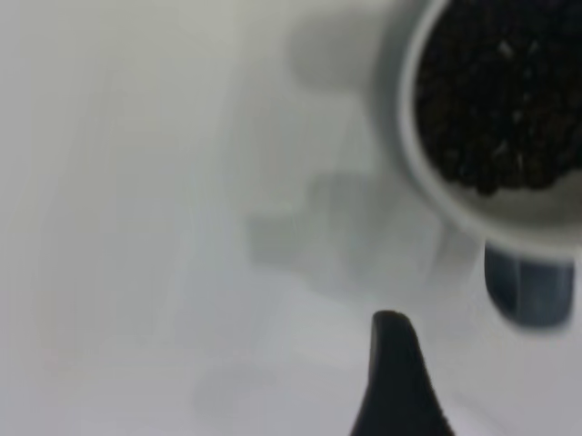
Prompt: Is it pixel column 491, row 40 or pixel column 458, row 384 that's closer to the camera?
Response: pixel column 491, row 40

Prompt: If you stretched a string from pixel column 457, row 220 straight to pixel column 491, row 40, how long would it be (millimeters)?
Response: 78 millimeters

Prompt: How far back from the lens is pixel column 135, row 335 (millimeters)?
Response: 295 millimeters

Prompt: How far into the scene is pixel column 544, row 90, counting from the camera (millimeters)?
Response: 229 millimeters

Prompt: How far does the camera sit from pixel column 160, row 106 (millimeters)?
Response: 259 millimeters

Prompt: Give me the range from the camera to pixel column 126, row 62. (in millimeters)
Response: 256 millimeters

